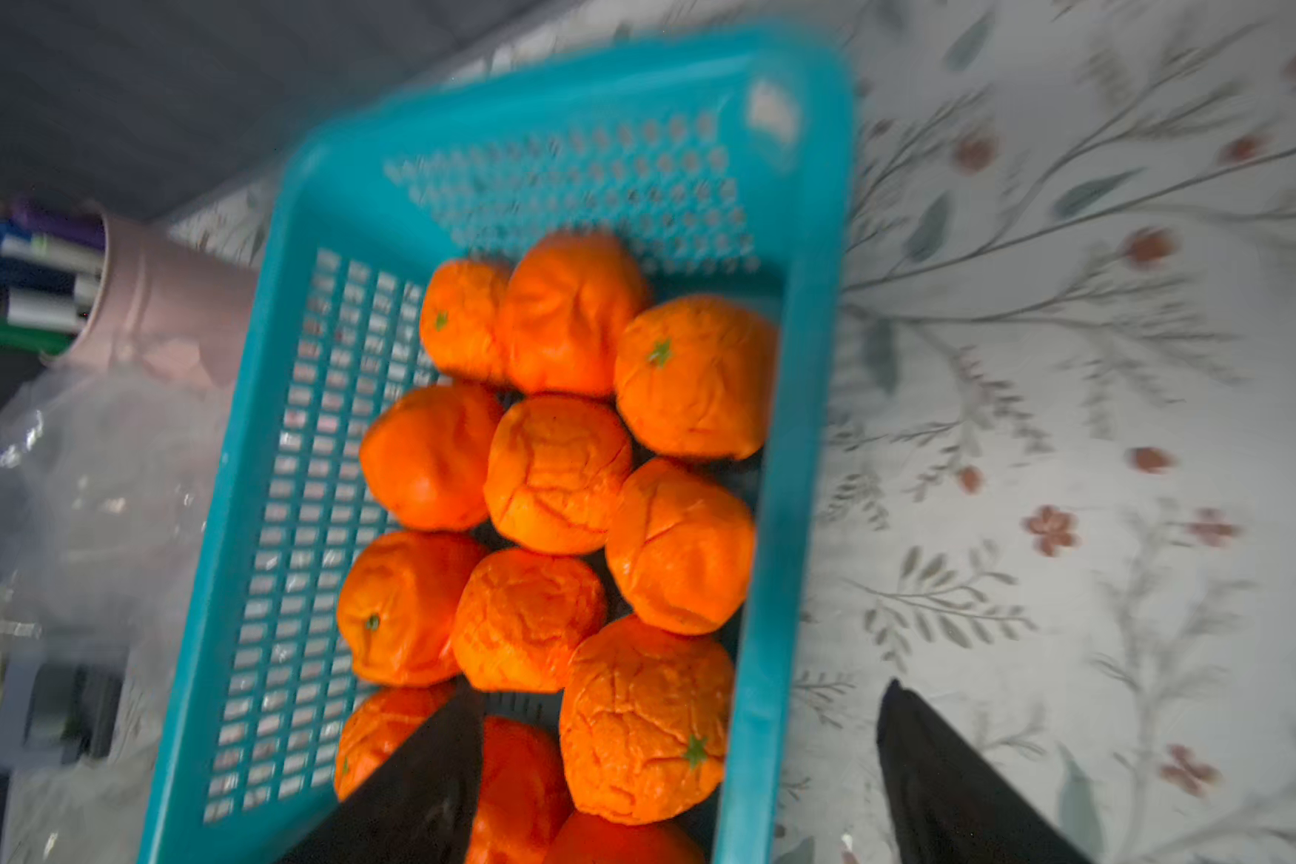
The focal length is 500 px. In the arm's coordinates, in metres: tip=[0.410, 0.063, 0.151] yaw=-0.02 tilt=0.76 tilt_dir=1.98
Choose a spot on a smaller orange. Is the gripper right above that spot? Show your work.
Smaller orange: pixel (683, 526)
Where the gripper would land: (751, 671)
Error right in the image ≈ -0.033 m
Error up in the image ≈ 0.038 m
Image right, in the arm's axes = (cos(yaw), sin(yaw)) = (cos(-0.02), sin(-0.02)) = (1.000, -0.020)
Image up, in the arm's axes = (-sin(yaw), cos(yaw)) = (0.020, 1.000)
Move = error right · image right + error up · image up = -0.033 · (1.000, -0.020) + 0.038 · (0.020, 1.000) = (-0.032, 0.039) m
New position = tip + move = (0.410, 0.063) + (-0.032, 0.039) = (0.378, 0.102) m
Distance to move = √((-0.032)² + 0.039²) = 0.050 m
Lined up (within 0.02 m)? 0.050 ≥ 0.02, so no
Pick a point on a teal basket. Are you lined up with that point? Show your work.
Teal basket: pixel (678, 143)
Where the gripper would land: (751, 671)
Error right in the image ≈ -0.032 m
Error up in the image ≈ 0.178 m
Image right, in the arm's axes = (cos(yaw), sin(yaw)) = (cos(-0.02), sin(-0.02)) = (1.000, -0.020)
Image up, in the arm's axes = (-sin(yaw), cos(yaw)) = (0.020, 1.000)
Move = error right · image right + error up · image up = -0.032 · (1.000, -0.020) + 0.178 · (0.020, 1.000) = (-0.028, 0.179) m
New position = tip + move = (0.410, 0.063) + (-0.028, 0.179) = (0.382, 0.242) m
Distance to move = √((-0.028)² + 0.179²) = 0.181 m
Lined up (within 0.02 m)? 0.181 ≥ 0.02, so no
